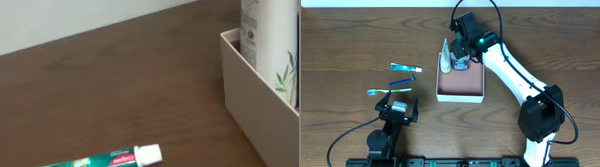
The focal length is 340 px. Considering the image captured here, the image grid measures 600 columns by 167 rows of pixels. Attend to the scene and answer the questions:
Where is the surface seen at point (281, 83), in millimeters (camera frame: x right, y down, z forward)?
(108, 0, 287)

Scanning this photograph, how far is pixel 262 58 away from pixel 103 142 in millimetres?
184

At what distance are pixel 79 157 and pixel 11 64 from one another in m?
0.279

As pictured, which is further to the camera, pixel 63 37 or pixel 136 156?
pixel 63 37

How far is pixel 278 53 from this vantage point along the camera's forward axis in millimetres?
272

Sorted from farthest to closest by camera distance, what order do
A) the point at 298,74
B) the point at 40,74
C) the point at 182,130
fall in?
the point at 40,74
the point at 182,130
the point at 298,74

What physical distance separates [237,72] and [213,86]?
104 mm

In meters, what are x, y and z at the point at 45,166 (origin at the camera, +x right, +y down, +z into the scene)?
(-0.109, 0.086, 0.350)

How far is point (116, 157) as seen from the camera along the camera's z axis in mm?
324

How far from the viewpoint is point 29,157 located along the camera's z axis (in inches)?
14.35

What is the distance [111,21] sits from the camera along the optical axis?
24.14 inches

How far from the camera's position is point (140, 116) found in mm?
390

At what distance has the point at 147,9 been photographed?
62.1 centimetres

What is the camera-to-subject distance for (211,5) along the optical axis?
0.608 m

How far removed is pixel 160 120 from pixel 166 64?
114 mm

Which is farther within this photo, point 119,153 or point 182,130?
point 182,130

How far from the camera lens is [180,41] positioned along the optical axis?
1.701 ft

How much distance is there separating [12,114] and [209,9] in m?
0.370

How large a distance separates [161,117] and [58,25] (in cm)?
30.7

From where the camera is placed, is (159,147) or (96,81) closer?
(159,147)

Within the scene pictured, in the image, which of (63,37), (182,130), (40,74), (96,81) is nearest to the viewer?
(182,130)

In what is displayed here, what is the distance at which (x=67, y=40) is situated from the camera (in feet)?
1.947

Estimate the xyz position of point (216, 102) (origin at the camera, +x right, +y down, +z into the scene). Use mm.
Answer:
(74, 22, 387)
